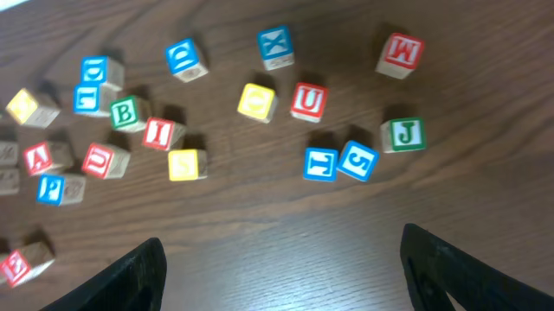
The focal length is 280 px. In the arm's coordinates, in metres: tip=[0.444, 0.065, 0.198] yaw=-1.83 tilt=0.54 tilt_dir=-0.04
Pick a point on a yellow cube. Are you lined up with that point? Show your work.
Yellow cube: pixel (258, 99)
Going straight down, the gripper lands at: (300, 205)
Error right in the image ≈ -0.039 m
Error up in the image ≈ 0.105 m
Image right, in the arm's axes = (cos(yaw), sin(yaw)) = (cos(-1.83), sin(-1.83)) = (-0.256, -0.967)
Image up, in the arm's axes = (-sin(yaw), cos(yaw)) = (0.967, -0.256)
Move = error right · image right + error up · image up = -0.039 · (-0.256, -0.967) + 0.105 · (0.967, -0.256) = (0.112, 0.011) m
Goal = tip + move = (0.444, 0.065) + (0.112, 0.011) = (0.556, 0.076) m
Distance to move = √(0.112² + 0.011²) = 0.113 m
Lined up (within 0.02 m)? 0.113 ≥ 0.02, so no
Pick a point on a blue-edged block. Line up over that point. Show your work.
Blue-edged block: pixel (358, 156)
Going straight down, the gripper lands at: (300, 205)
Error right in the image ≈ 0.056 m
Error up in the image ≈ 0.049 m
Image right, in the arm's axes = (cos(yaw), sin(yaw)) = (cos(-1.83), sin(-1.83)) = (-0.256, -0.967)
Image up, in the arm's axes = (-sin(yaw), cos(yaw)) = (0.967, -0.256)
Move = error right · image right + error up · image up = 0.056 · (-0.256, -0.967) + 0.049 · (0.967, -0.256) = (0.033, -0.067) m
Goal = tip + move = (0.444, 0.065) + (0.033, -0.067) = (0.477, -0.002) m
Distance to move = √(0.033² + (-0.067)²) = 0.075 m
Already lined up (within 0.02 m)? 0.075 ≥ 0.02, so no
